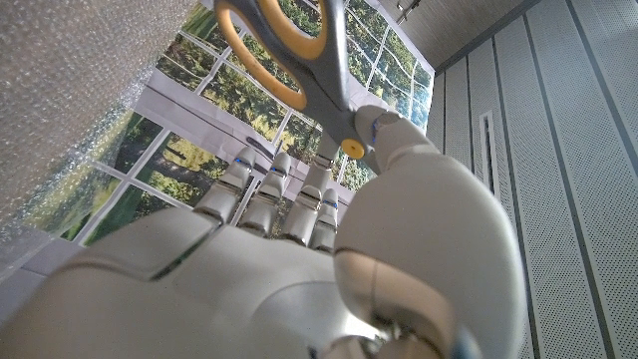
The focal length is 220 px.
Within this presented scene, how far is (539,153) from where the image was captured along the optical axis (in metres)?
1.15

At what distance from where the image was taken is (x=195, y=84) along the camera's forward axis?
0.51m

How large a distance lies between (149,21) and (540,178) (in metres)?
1.58

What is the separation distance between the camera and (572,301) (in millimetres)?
863

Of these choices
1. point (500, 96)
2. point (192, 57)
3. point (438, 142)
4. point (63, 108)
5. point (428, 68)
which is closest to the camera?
point (63, 108)

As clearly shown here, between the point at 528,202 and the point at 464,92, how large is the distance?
100.6cm

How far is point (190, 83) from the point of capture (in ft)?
1.64

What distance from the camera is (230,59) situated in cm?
55.7

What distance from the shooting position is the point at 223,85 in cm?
53.5

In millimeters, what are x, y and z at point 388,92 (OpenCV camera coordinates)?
(246, -332, 840)

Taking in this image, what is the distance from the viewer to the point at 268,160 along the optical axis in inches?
21.23

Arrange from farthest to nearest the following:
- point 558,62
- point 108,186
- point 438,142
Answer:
point 438,142 > point 558,62 > point 108,186

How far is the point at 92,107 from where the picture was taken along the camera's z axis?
1.195ft

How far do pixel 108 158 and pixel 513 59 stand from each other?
2.16 m

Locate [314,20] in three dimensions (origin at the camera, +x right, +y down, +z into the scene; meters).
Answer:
(-0.030, -0.516, 0.742)

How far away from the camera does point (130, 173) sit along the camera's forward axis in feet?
1.34

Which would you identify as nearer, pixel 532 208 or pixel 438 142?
pixel 532 208

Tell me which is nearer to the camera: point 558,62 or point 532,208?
point 532,208

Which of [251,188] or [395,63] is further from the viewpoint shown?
[395,63]

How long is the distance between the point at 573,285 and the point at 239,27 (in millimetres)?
1460

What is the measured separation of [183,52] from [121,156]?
260mm

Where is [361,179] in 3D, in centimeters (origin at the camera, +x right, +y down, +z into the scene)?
(11.1, -2.2, 64.8)

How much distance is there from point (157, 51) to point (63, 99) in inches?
8.46
